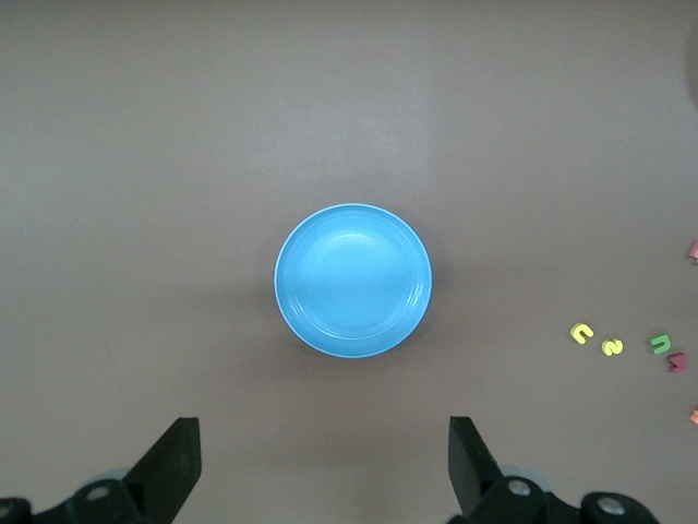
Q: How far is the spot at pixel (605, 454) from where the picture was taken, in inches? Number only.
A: 23.6
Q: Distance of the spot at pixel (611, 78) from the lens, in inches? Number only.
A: 20.6
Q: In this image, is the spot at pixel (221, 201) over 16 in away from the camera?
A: Yes
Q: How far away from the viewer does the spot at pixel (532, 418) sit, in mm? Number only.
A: 590
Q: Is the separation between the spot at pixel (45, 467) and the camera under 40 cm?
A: No
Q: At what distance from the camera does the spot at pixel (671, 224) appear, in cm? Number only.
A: 55.2
